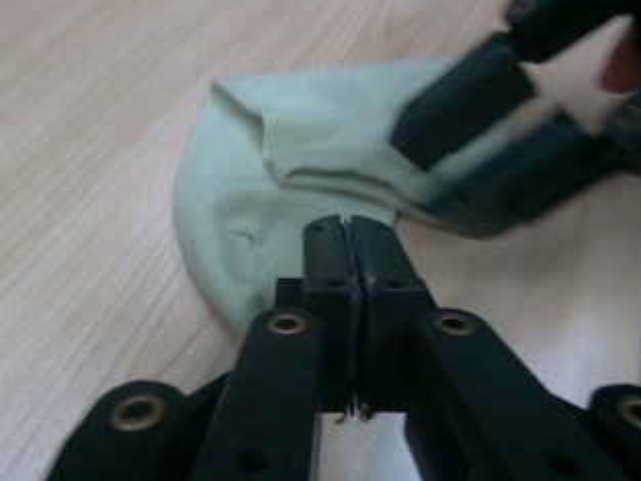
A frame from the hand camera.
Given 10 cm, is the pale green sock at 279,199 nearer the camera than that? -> No.
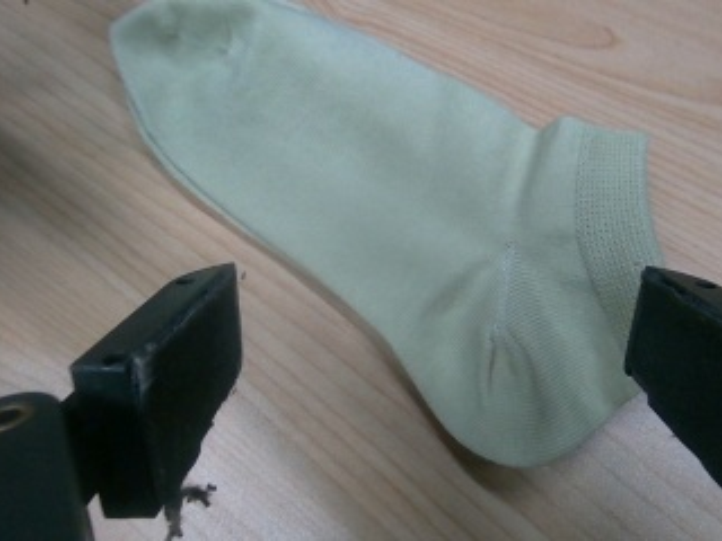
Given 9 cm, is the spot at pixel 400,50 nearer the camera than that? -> No.
